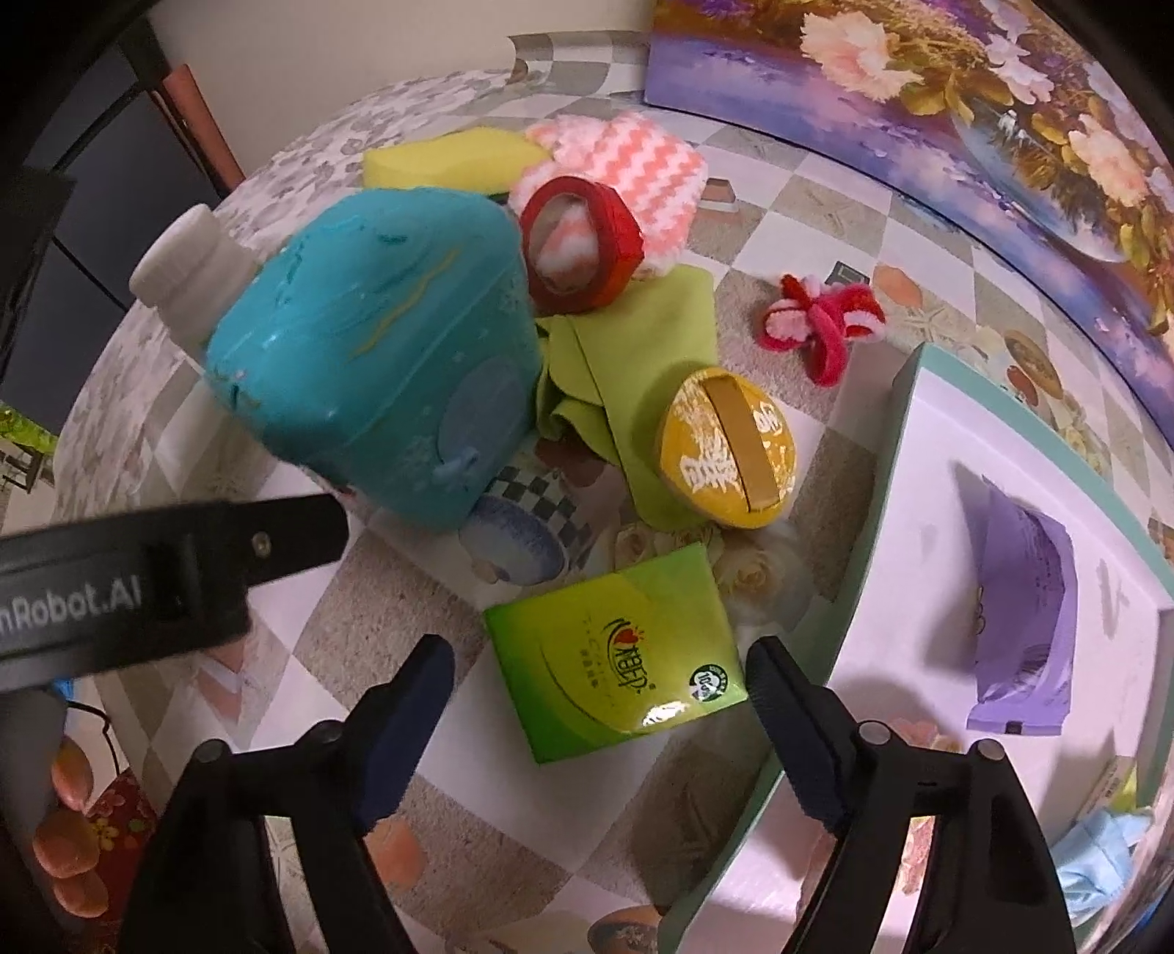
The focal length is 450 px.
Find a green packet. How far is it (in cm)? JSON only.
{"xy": [617, 657], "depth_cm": 11.2}
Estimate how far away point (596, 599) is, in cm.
11.4
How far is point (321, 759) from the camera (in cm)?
5.6
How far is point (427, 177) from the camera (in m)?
0.15
